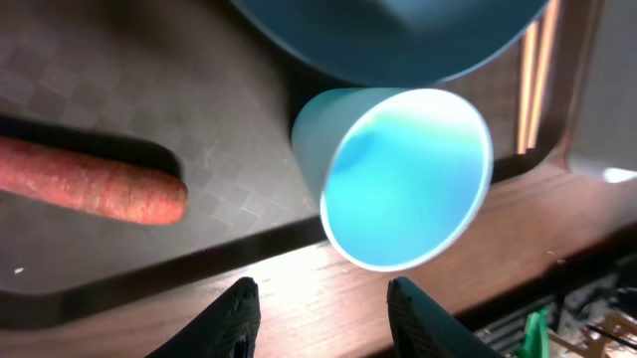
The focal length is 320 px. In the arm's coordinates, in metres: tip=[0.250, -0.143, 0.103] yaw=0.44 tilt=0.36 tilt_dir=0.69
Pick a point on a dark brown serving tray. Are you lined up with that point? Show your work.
Dark brown serving tray: pixel (151, 85)
Where the gripper would land: (254, 172)
Offset right in the image ≈ -0.048 m
Offset up in the image ≈ 0.051 m
Image right, in the arm's axes = (cos(yaw), sin(yaw)) = (cos(0.44), sin(0.44)) = (0.905, 0.426)
Image up, in the arm's axes = (-sin(yaw), cos(yaw)) = (-0.426, 0.905)
Move = offset right × image right + offset up × image up = -0.048 × (0.905, 0.426) + 0.051 × (-0.426, 0.905) = (-0.065, 0.026) m
Goal = tip + move = (0.250, -0.143) + (-0.065, 0.026) = (0.185, -0.117) m
Distance to move = √((-0.065)² + 0.026²) = 0.070 m
Lined up (within 0.02 m)? 0.070 ≥ 0.02, so no
